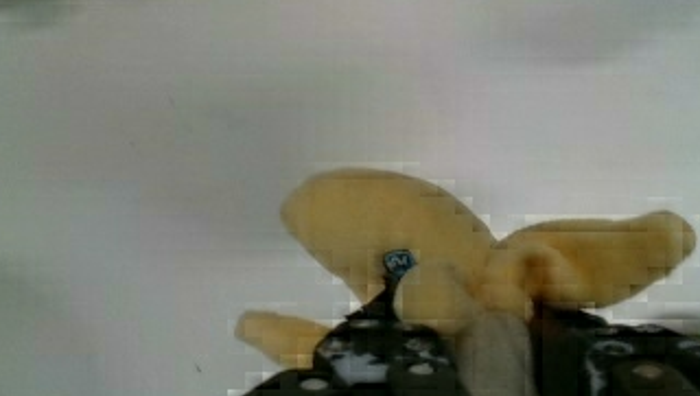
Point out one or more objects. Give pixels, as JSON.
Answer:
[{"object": "table", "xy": [132, 154]}, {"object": "banana", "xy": [471, 252]}]

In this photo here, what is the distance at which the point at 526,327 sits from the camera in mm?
156

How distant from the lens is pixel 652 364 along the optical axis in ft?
0.385

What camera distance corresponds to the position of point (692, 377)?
0.383ft

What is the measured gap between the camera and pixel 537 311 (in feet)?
0.539

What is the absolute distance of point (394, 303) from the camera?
0.529 ft

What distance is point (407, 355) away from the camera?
11.9cm
